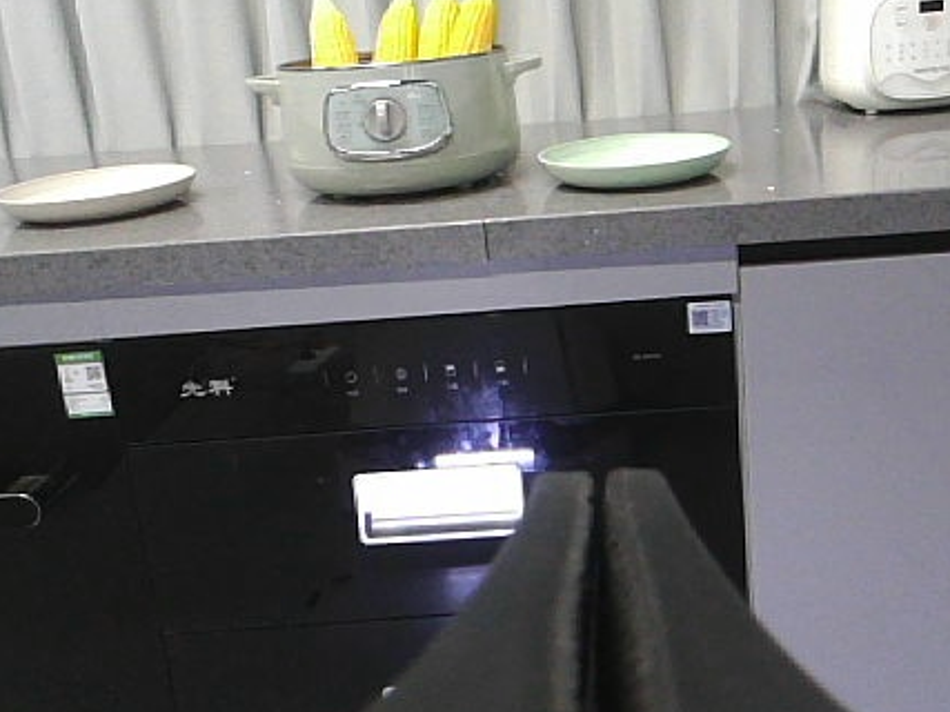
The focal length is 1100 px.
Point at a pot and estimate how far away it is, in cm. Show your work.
Pixel: (426, 123)
Opposite edges: (282, 131), (515, 116)
Span in pixels = sqrt((515 - 282)**2 + (131 - 116)**2) = 233 px
Physical span ~ 25.0 cm
Distance = focal length * physical span / span in pixels = 1100 * 25.0 / 233 = 118.0 cm
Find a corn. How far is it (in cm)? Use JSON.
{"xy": [330, 38], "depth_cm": 128.1}
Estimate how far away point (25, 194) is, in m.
1.18
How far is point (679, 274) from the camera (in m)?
1.05
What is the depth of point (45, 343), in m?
1.03
